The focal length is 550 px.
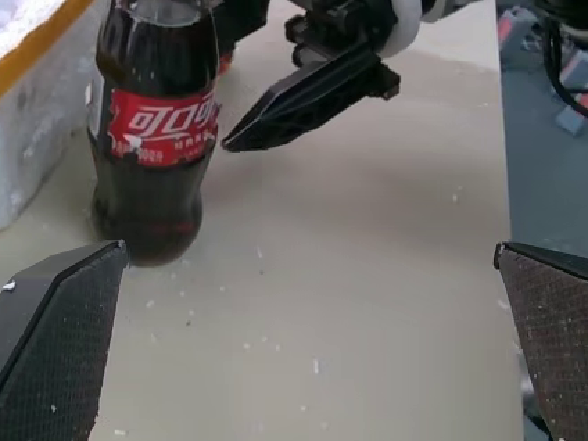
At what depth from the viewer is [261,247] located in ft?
0.979

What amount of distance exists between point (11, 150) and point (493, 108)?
0.361 meters

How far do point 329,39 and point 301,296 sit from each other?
0.129m

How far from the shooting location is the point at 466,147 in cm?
40.2

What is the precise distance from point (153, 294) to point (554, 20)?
0.290 meters

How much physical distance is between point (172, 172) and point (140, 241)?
0.049 m

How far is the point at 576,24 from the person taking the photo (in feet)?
1.100

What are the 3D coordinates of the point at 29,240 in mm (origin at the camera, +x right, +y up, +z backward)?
(-132, -10, -265)

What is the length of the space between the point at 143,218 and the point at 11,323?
18.7 centimetres

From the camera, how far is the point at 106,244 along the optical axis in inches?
3.63

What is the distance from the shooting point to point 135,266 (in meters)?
0.272

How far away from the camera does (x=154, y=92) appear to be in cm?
20.0

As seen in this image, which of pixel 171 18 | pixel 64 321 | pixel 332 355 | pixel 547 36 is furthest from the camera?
pixel 547 36

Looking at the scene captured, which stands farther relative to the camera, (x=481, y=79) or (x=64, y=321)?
(x=481, y=79)

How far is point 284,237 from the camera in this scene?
306mm

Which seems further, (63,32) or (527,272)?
(63,32)

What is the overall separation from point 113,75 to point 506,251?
155mm

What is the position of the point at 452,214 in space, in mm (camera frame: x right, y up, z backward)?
(100, 4, -353)

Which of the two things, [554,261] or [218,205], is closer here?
[554,261]

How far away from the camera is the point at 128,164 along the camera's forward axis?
221 millimetres

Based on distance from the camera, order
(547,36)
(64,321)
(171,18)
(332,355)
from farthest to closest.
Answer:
1. (547,36)
2. (332,355)
3. (171,18)
4. (64,321)

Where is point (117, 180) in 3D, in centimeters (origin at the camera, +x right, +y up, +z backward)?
(-7.6, 1.7, -23.0)

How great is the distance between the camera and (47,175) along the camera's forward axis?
11.28 inches
